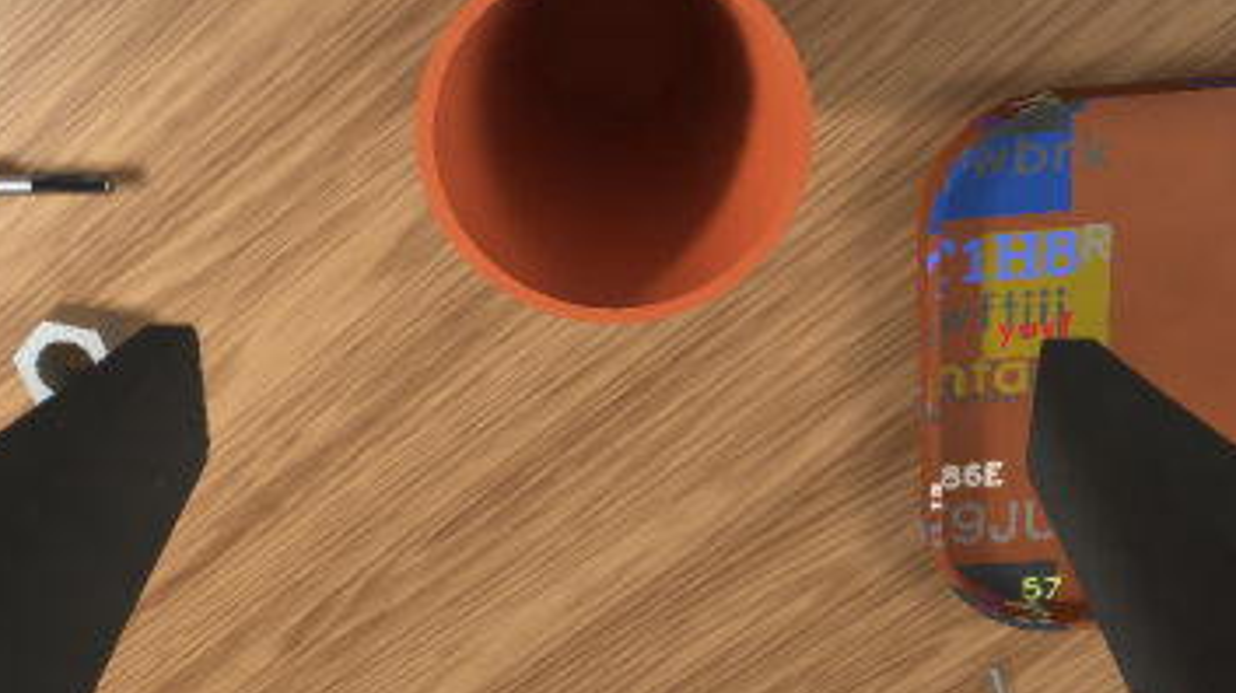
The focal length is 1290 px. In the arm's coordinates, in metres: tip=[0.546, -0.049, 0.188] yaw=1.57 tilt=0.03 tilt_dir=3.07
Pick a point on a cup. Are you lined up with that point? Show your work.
Cup: pixel (614, 131)
Where the gripper would land: (616, 39)
Error right in the picture ≈ 0.000 m
Error up in the picture ≈ -0.019 m
Picture right, in the arm's axes = (cos(yaw), sin(yaw)) = (cos(1.57), sin(1.57)) = (0.001, 1.000)
Picture up, in the arm's axes = (-sin(yaw), cos(yaw)) = (-1.000, 0.001)
Move = error right * picture right + error up * picture up = 0.000 * (0.001, 1.000) + (-0.019) * (-1.000, 0.001) = (0.019, 0.000) m
Target = tip + move = (0.546, -0.049) + (0.019, 0.000) = (0.565, -0.049) m
Length of the move = sqrt(0.019^2 + 0.000^2) = 0.019 m
Lined up (within 0.02 m)? 0.019 < 0.02, so yes
